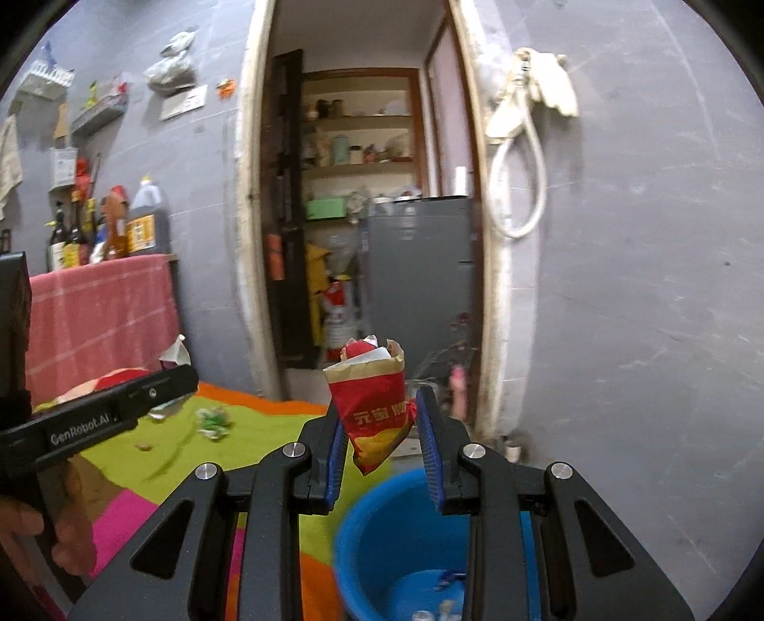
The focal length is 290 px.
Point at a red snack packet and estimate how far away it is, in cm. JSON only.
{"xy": [375, 416], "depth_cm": 9.8}
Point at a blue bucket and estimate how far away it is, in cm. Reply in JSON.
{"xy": [382, 540], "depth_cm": 29.9}
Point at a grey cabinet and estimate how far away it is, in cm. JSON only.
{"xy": [416, 268], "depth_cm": 115.1}
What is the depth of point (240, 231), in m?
0.719
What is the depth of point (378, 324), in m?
1.187
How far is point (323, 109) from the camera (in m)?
1.731
